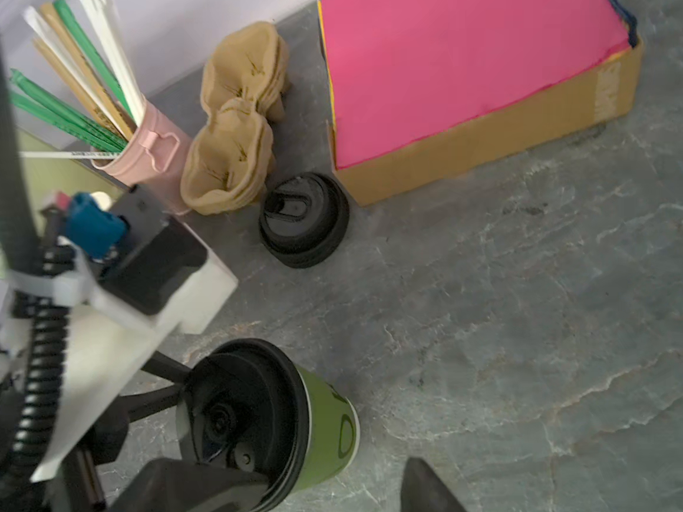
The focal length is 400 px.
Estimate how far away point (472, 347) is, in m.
0.28
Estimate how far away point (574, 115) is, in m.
0.28
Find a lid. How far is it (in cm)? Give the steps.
Location: (303, 218)
Edges: (278, 184), (330, 253)
Span in the image = √((330 − 278)² + (253 − 184)²) = 86 px
Actual span ≈ 8.4 cm
Depth = focal length × actual span / span in the image = 400 × 8.4 / 86 = 39.1 cm
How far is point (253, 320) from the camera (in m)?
0.39
